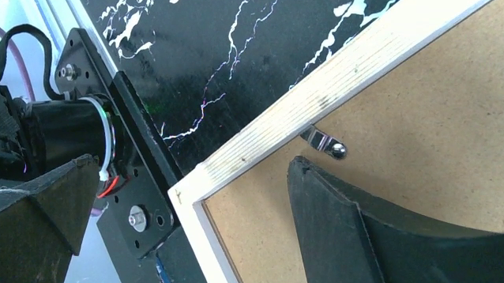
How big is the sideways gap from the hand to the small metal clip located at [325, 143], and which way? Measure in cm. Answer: Right: 5.6cm.
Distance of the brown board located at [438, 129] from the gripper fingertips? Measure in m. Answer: Approximately 0.094m.
